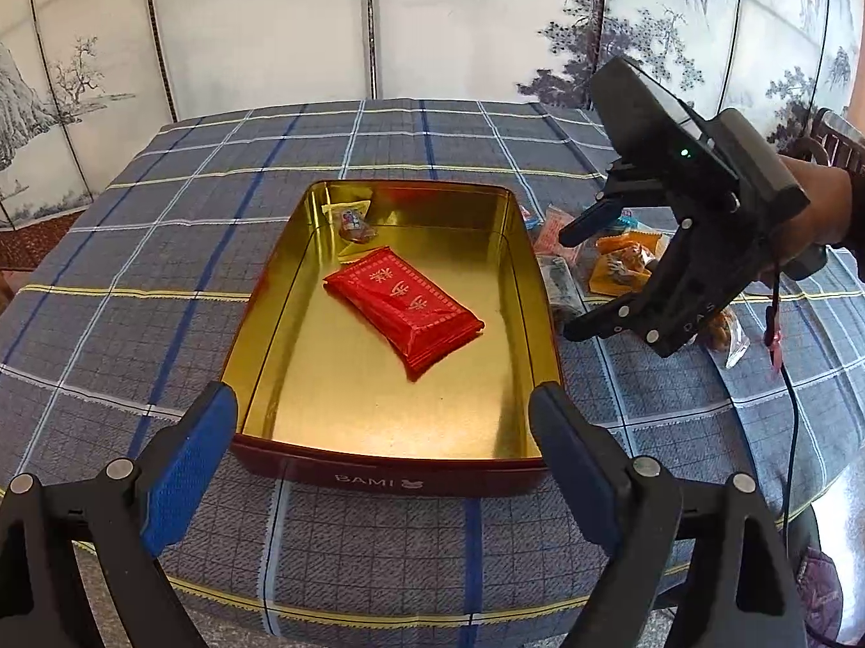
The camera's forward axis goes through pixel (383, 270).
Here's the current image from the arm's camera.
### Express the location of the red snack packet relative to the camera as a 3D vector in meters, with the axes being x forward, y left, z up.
(0.267, -0.014, -0.021)

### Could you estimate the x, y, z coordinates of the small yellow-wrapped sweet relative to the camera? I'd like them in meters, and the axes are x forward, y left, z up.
(0.317, 0.025, 0.043)

